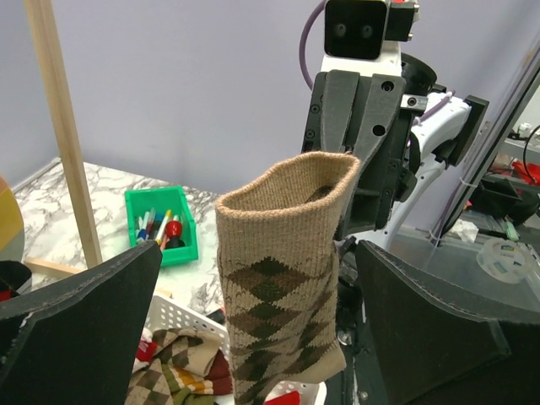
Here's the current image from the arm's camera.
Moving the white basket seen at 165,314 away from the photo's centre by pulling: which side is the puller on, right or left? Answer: Left
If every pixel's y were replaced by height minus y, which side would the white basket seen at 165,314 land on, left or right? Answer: Left
